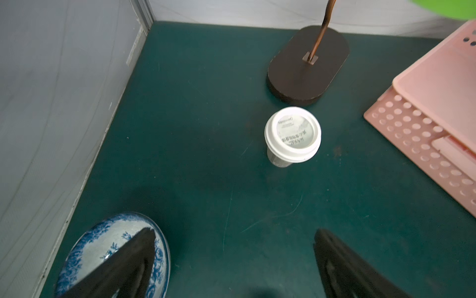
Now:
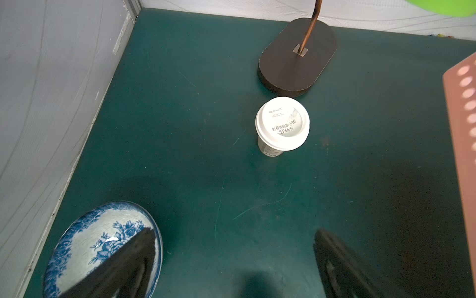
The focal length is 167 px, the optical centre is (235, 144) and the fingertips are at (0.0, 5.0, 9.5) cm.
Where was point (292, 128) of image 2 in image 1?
[303, 139]
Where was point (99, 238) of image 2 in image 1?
[109, 248]
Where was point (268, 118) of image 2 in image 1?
[277, 129]
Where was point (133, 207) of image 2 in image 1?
[142, 218]
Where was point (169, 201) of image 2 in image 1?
[177, 212]
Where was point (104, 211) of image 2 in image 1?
[114, 222]
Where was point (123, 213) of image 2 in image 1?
[132, 224]
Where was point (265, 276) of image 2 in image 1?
[275, 294]
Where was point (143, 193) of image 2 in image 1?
[152, 204]
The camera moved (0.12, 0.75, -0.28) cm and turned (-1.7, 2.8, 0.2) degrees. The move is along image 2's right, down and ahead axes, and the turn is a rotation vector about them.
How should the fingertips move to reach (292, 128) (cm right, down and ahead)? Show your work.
In image 1: (303, 139)
Lens distortion: small
Corrected for the turn = (303, 139) rotated by (1.7, -2.8, -0.2) degrees = (294, 134)
Shift in y = 134 − 128 = 6 px, too small to triangulate
Depth ≈ 21.8 cm
Right of the camera ≈ 7.5 cm
Down from the camera ≈ -1.9 cm
Offset = (right, down, depth) − fingertips = (7.5, -1.9, 21.8) − (0.0, 5.0, 9.5) = (7.5, -6.9, 12.3) cm
Between the fingers? no
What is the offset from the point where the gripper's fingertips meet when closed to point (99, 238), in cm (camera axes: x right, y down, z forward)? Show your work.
In image 1: (109, 248)
Lens distortion: small
Corrected for the turn = (109, 248) rotated by (1.7, -2.8, -0.2) degrees = (99, 246)
Shift in y = 246 − 238 = 8 px, too small to triangulate
Depth ≈ 21.2 cm
Right of the camera ≈ -17.3 cm
Down from the camera ≈ 11.2 cm
Offset = (right, down, depth) − fingertips = (-17.3, 11.2, 21.2) − (0.0, 5.0, 9.5) = (-17.3, 6.2, 11.7) cm
Between the fingers? no
